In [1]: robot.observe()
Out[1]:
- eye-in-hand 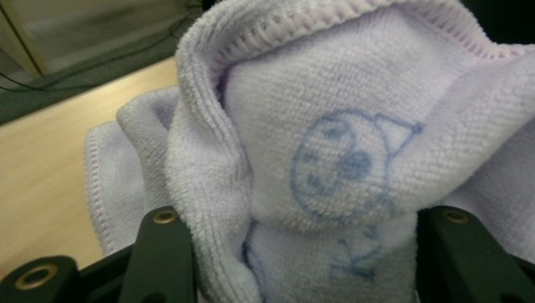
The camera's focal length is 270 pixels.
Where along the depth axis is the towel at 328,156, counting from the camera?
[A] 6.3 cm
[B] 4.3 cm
[A]
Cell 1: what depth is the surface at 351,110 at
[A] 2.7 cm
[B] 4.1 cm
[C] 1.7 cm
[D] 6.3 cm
[D]
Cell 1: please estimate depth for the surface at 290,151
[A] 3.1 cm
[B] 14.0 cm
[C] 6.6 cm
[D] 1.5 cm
[C]
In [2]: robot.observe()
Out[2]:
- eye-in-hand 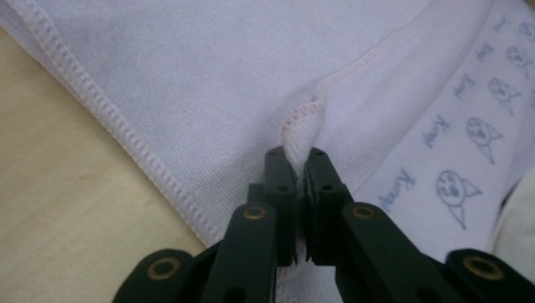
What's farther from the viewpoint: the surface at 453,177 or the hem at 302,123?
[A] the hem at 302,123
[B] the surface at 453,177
[B]
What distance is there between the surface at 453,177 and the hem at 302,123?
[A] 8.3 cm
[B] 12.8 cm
[B]
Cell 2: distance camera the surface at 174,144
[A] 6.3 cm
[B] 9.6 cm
[B]
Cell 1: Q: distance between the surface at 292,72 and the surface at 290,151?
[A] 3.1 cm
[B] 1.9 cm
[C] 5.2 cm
[B]
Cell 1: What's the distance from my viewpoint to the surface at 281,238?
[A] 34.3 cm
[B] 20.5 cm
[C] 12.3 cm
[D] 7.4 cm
[D]
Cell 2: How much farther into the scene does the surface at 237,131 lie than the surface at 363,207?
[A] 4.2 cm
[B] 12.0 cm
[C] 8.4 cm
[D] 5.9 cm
[A]
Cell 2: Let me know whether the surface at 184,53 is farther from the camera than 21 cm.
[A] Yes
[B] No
[B]
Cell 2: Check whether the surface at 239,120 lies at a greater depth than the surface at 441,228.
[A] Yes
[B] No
[B]
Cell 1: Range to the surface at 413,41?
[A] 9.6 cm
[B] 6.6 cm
[B]
